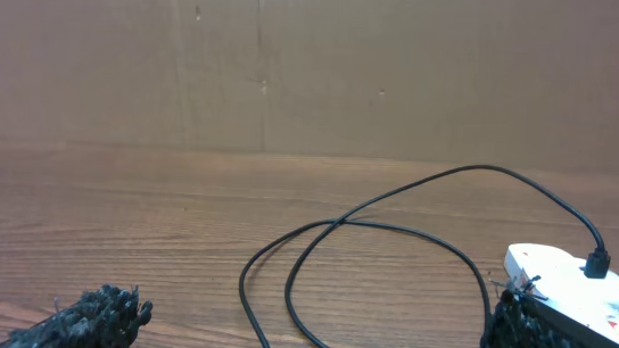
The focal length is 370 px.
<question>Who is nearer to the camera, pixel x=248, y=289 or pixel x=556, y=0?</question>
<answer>Pixel x=248, y=289.</answer>
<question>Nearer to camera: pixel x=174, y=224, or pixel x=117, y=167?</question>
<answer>Pixel x=174, y=224.</answer>
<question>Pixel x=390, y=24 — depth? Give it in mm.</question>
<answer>542 millimetres.</answer>
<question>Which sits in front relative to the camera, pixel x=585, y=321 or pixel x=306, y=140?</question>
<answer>Pixel x=585, y=321.</answer>
